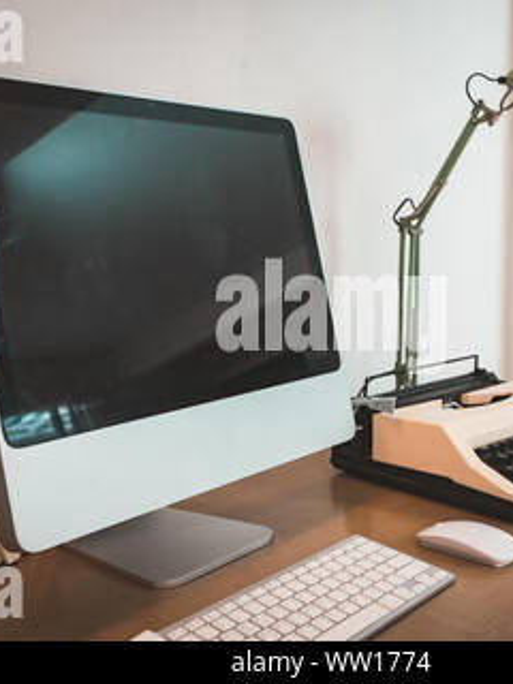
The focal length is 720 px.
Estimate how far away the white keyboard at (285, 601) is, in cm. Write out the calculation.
Edge pixels: (133, 639), (453, 577)
Actual span ≈ 31.3 cm
Span in pixels = √((453 - 133)² + (639 - 577)²) = 326 px
Depth = focal length × actual span / span in pixels = 720 × 31.3 / 326 = 69.1 cm
